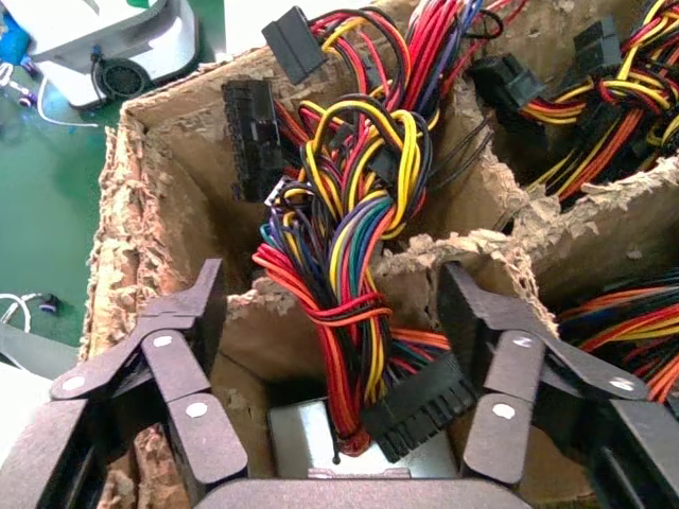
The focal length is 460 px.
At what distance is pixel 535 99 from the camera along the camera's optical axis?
0.19 metres

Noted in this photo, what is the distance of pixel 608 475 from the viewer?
9.0 centimetres

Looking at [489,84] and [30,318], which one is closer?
[489,84]

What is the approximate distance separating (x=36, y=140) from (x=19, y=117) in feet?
0.88

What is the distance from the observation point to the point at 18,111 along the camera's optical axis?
2.23m

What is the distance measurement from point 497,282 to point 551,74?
0.395ft

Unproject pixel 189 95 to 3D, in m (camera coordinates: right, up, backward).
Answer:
(-0.066, 0.069, -0.198)

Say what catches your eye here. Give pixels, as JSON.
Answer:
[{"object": "grey power supply", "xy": [308, 443]}]

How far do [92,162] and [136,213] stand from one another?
2011 millimetres

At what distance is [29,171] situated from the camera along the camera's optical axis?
1.98 metres

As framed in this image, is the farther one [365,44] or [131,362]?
[365,44]

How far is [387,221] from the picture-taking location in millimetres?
155

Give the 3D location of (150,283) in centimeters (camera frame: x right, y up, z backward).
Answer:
(-7.1, -1.1, -16.8)

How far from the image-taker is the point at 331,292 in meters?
0.16

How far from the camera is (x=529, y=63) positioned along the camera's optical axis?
214 mm

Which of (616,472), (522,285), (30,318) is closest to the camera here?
(616,472)

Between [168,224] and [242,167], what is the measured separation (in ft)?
0.13

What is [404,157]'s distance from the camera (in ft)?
0.51
